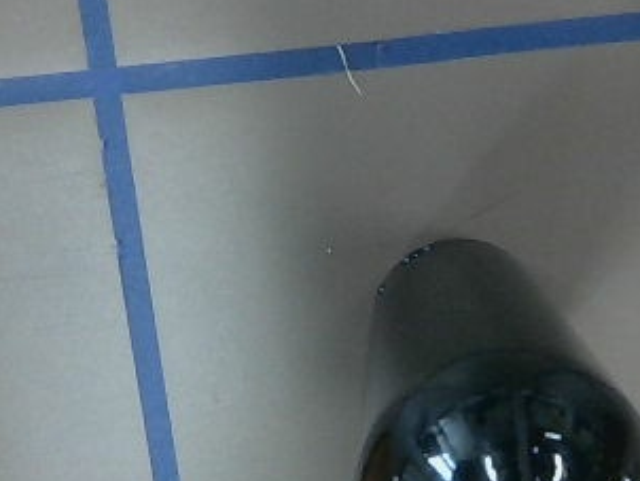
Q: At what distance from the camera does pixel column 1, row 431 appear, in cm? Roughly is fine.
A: 39 centimeters.
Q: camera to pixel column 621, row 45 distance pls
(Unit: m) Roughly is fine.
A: 0.35 meters.
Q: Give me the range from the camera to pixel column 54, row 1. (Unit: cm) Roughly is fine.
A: 36 centimeters.
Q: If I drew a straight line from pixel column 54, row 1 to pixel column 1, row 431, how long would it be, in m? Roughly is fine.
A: 0.16 meters.
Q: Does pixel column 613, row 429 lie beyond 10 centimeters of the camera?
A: Yes.
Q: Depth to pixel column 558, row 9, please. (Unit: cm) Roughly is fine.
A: 35 centimeters.
